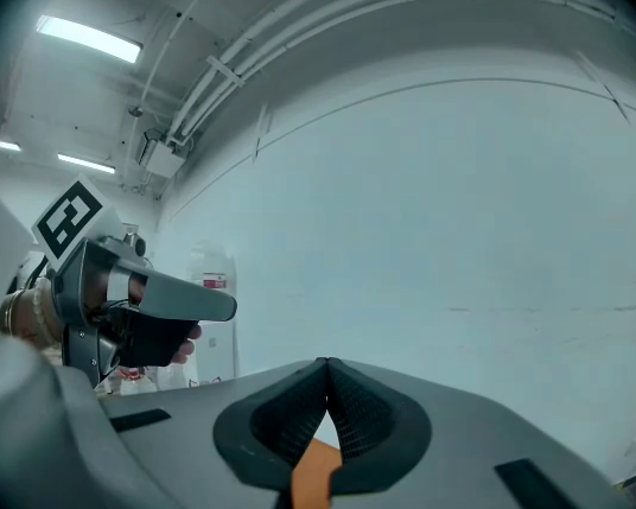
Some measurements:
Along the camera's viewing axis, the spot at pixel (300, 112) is 45.9 in out.
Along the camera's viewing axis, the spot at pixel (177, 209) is 102.8 in out.
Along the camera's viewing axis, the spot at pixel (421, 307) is 22.2 in out.
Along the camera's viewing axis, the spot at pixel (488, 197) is 19.1 in out.
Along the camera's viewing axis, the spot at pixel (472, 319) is 18.0 in out.
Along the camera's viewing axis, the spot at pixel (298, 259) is 36.7 in out.
